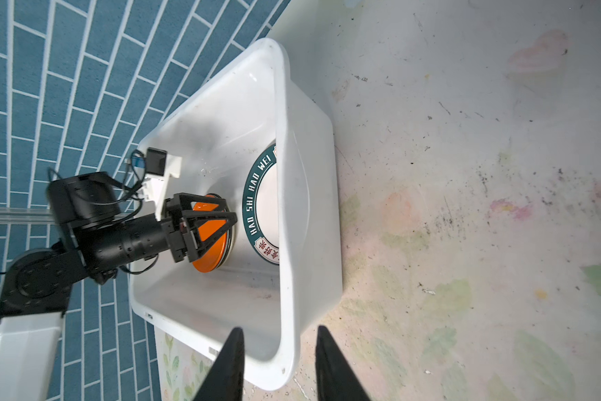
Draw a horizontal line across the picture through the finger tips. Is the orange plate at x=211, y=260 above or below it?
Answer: Above.
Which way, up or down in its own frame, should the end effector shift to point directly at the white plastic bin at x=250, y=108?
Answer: up
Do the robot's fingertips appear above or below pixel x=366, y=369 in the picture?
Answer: Above.
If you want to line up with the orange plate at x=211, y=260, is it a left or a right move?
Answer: left
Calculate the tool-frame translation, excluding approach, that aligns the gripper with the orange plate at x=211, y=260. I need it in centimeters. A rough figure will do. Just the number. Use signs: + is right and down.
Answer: -12, 22
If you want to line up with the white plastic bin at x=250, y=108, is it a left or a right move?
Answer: left
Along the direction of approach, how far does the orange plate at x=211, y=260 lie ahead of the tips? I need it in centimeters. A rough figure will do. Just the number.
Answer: 31
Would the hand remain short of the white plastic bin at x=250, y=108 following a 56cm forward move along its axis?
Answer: No.
